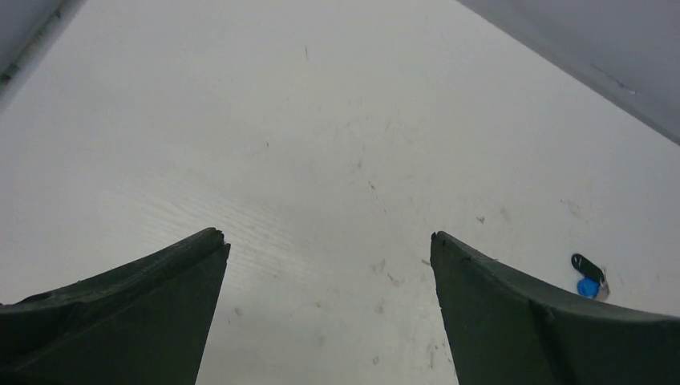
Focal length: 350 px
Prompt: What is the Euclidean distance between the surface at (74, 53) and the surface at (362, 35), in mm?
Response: About 286 millimeters

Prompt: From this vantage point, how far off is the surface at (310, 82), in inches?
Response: About 14.4 inches

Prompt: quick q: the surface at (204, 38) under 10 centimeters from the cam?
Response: No

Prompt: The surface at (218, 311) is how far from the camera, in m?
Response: About 0.291 meters

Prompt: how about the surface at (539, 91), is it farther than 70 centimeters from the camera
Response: No

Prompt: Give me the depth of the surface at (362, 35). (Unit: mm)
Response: About 404 millimeters

